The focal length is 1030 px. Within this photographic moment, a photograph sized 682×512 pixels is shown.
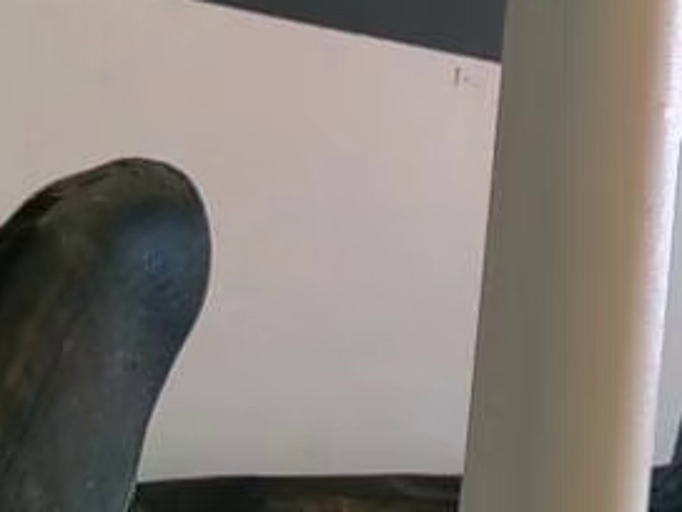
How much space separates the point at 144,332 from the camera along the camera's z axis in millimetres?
83

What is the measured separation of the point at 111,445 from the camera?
0.254ft

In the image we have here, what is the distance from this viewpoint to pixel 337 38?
701mm

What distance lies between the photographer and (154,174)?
9.4cm

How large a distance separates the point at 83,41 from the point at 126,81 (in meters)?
0.036

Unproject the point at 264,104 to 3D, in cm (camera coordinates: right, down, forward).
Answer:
(-5.1, -10.2, 68.7)

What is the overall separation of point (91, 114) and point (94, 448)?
0.579m

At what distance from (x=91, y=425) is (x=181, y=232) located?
0.024 meters

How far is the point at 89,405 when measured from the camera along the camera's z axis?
73mm

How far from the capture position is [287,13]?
0.669 meters

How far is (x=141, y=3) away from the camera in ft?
2.050

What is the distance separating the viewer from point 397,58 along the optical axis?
73.1cm

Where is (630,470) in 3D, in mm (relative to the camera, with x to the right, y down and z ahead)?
(40, 29, 142)

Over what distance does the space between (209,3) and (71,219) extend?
586 mm

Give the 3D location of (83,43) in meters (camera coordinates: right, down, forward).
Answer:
(-0.154, -0.127, 0.616)

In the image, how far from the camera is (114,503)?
0.260ft
